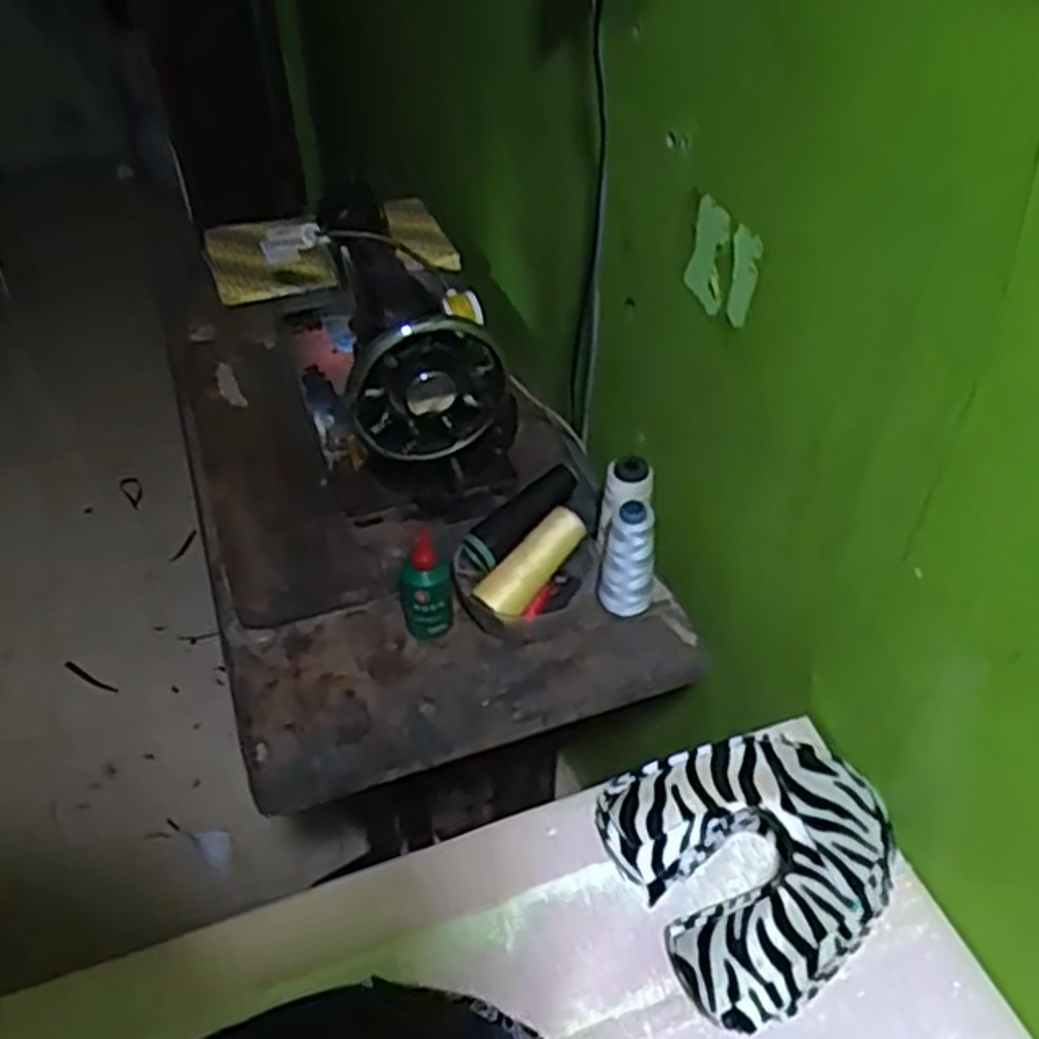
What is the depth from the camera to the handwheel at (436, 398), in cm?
80.9
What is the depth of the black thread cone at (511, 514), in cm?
83.0
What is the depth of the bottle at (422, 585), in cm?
80.3
